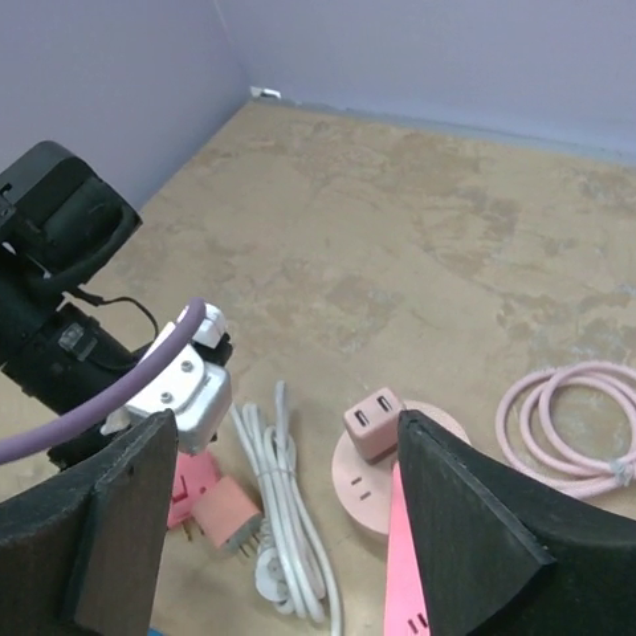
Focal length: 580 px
Prompt: Is 0.3 m forward too far, in the sense that the gripper's fingertips would go past the round pink socket hub at (361, 480)? Answer yes or no.
Response: yes

Prompt: In the wrist camera's frame, what's the left/right, up/down and forward/back translation from the round pink socket hub at (361, 480) to the plug at (372, 416)? A rough figure will do.
Response: right 0.01 m / up 0.05 m / back 0.02 m

